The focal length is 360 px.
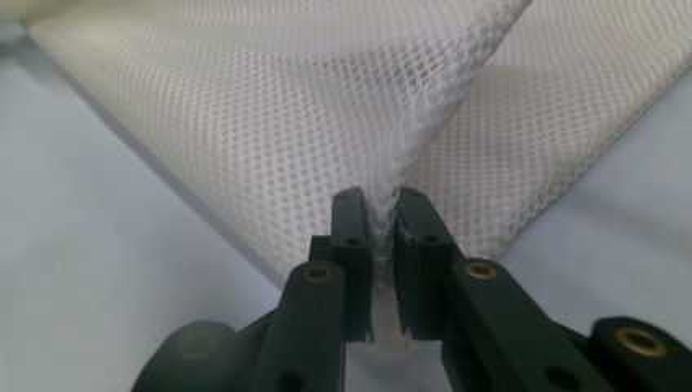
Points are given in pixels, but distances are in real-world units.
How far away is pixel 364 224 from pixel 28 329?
159mm

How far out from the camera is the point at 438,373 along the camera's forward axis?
95 millimetres

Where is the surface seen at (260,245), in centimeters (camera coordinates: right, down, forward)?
(-2.9, 1.7, 12.2)

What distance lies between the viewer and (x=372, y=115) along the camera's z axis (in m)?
0.15

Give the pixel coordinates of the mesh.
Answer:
[327, 98]

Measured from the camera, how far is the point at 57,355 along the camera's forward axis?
0.456 ft

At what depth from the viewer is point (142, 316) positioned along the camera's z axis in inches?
5.63

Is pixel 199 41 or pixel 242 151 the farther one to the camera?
pixel 199 41

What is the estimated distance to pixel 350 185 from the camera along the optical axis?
12.4 centimetres

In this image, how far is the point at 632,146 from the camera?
142 mm

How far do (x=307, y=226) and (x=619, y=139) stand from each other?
0.14m

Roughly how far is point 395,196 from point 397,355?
0.140 ft

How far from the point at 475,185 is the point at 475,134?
37 millimetres

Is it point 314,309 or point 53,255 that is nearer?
point 314,309

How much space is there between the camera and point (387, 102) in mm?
156

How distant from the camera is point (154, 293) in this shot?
14.8 centimetres

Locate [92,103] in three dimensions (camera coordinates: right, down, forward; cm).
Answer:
(-17.4, -6.3, 24.2)

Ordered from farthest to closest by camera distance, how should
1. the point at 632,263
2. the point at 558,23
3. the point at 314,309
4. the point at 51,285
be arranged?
the point at 558,23
the point at 51,285
the point at 632,263
the point at 314,309
